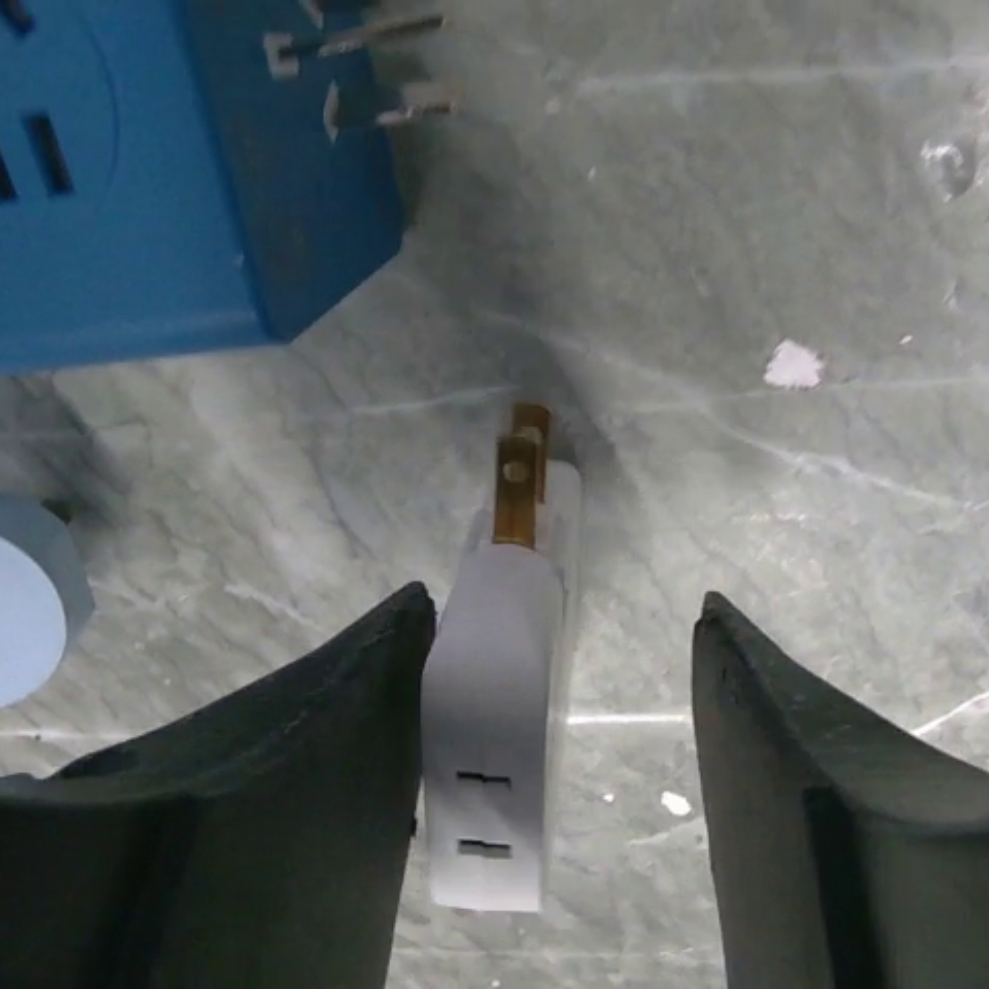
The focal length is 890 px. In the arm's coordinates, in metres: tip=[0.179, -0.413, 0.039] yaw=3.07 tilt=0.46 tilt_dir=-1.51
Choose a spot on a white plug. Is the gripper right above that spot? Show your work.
White plug: at (503, 643)
Where the gripper would land: (565, 604)
Gap right in the picture ≈ -0.004 m
Gap up in the picture ≈ 0.014 m (measured in the arm's xy plane; from this camera angle, the point appears below the landing spot)
Picture right, in the arm's axes = (cos(yaw), sin(yaw)) = (cos(3.07), sin(3.07)) = (-0.997, 0.072)
Picture up, in the arm's axes = (-sin(yaw), cos(yaw)) = (-0.072, -0.997)
Move = gap right × picture right + gap up × picture up = -0.004 × (-0.997, 0.072) + 0.014 × (-0.072, -0.997) = (0.003, -0.014) m
New position = tip + move = (0.179, -0.413) + (0.003, -0.014) = (0.182, -0.427) m
Length of the move = √(0.003² + (-0.014)²) = 0.014 m
Lined up (within 0.02 m)? 0.014 < 0.02, so yes
